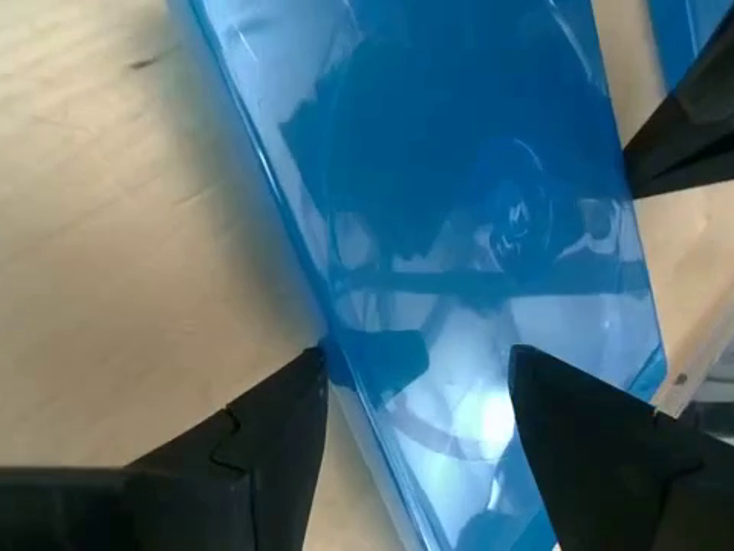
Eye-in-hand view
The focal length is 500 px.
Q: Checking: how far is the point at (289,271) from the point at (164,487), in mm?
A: 91 millimetres
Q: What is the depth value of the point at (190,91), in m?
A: 0.112 metres
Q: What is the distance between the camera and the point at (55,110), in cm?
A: 9.7 centimetres
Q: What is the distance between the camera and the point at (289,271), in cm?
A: 12.8 centimetres
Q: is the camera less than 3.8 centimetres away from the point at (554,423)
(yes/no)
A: no
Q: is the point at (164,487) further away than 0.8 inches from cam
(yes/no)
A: yes
